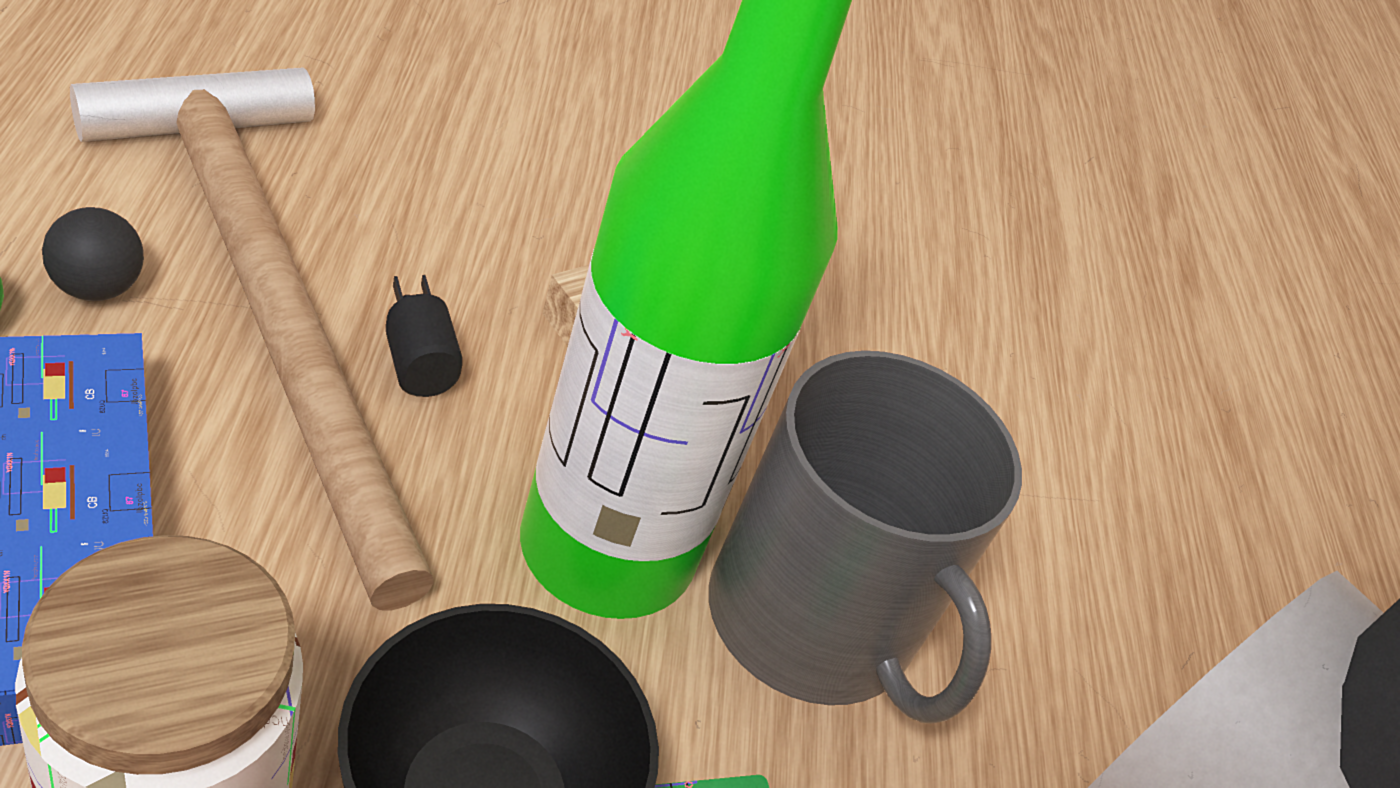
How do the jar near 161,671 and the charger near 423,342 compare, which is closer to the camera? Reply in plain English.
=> The jar is closer to the camera.
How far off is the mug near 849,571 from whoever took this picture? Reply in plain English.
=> It's about 0.50 metres away.
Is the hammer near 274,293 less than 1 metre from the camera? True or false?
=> True
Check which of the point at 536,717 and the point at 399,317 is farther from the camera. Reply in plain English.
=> The point at 399,317 is the farther one.
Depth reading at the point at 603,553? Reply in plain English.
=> About 0.53 metres from the camera.
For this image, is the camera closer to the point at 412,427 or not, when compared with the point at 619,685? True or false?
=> False
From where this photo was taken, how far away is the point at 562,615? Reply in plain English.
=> That's 0.55 metres.
